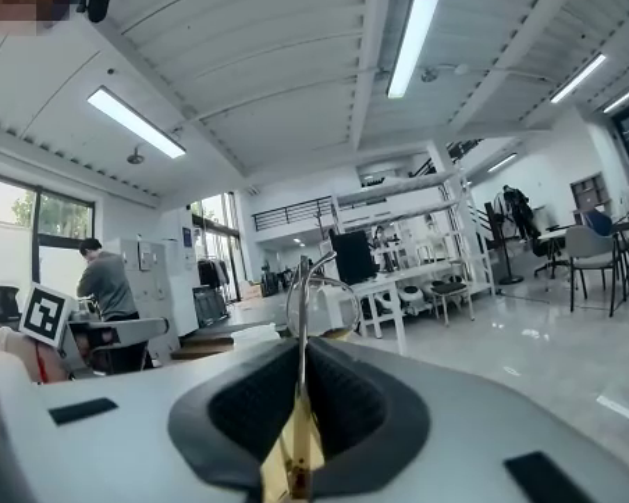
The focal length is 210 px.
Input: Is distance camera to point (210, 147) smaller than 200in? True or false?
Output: True.
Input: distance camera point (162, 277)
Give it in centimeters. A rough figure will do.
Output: 286cm.
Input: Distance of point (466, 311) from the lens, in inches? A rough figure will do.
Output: 89in.
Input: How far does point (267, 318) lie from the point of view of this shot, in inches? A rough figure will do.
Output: 142in.
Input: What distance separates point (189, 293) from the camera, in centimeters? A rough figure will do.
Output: 344cm.
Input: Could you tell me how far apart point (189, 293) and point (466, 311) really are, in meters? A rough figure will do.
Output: 4.29m.
